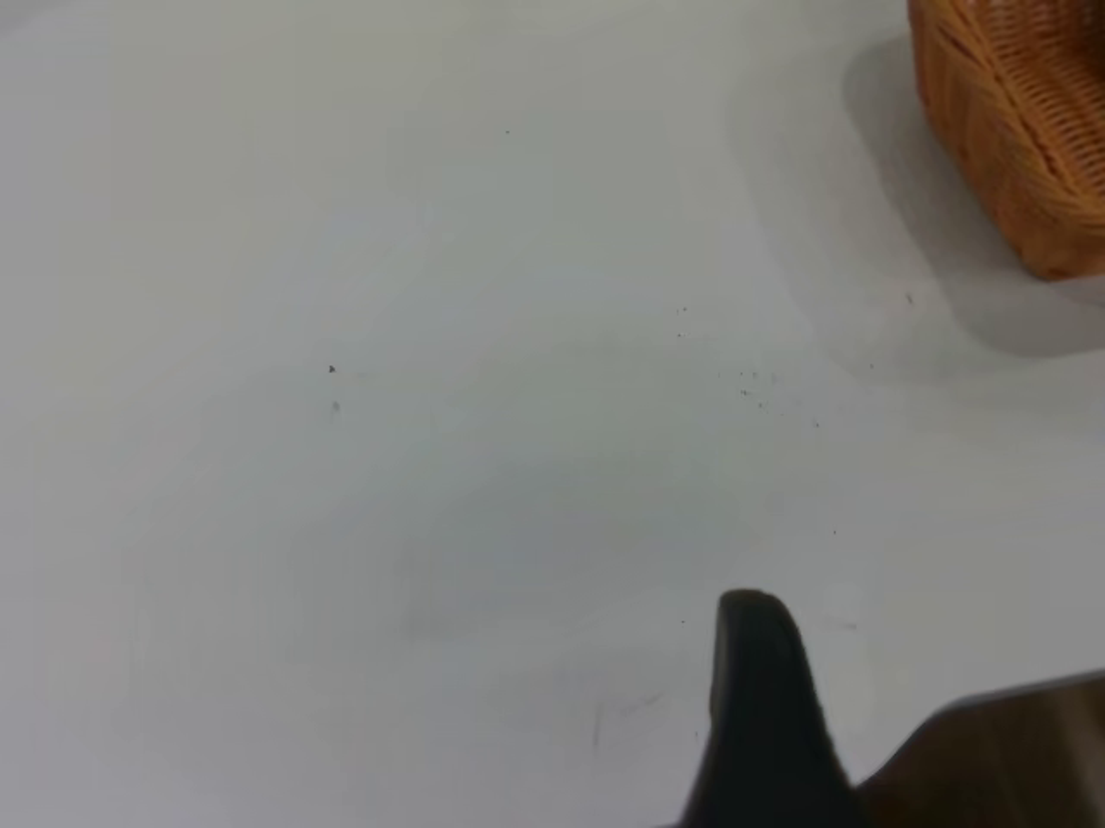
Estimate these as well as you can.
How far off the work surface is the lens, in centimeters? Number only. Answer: 42.3
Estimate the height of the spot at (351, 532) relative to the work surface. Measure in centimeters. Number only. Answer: 0.0
